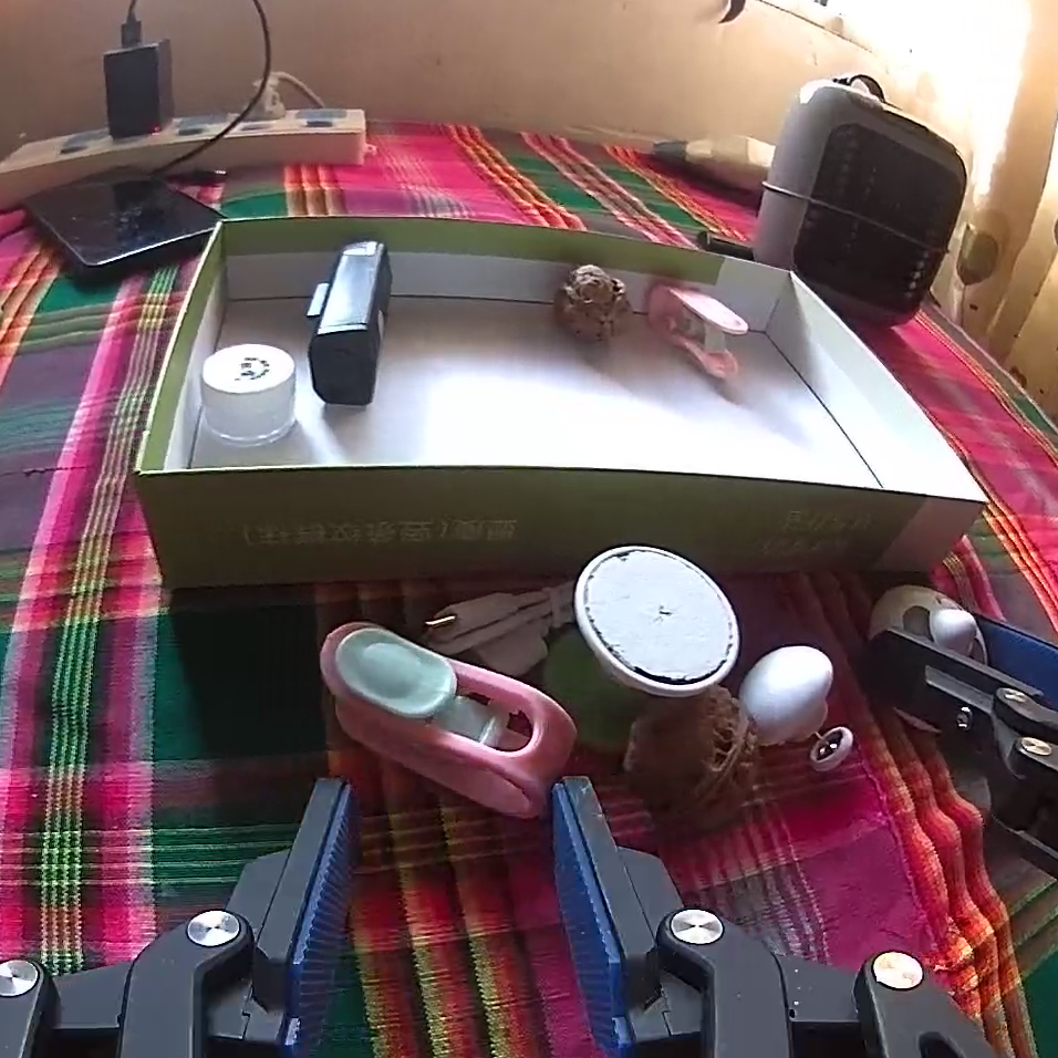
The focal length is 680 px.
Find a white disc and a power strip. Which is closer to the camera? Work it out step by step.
White disc: at (657, 631), depth: about 12.4 cm
Power strip: at (187, 149), depth: about 32.5 cm
Comparison: 12.4 < 32.5
Closer to the camera: white disc
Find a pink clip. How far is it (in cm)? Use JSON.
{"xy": [453, 719], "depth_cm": 12.3}
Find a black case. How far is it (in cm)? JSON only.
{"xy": [350, 321], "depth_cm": 18.0}
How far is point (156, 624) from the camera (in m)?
0.147
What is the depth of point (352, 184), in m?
0.329
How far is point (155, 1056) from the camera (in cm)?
5.5
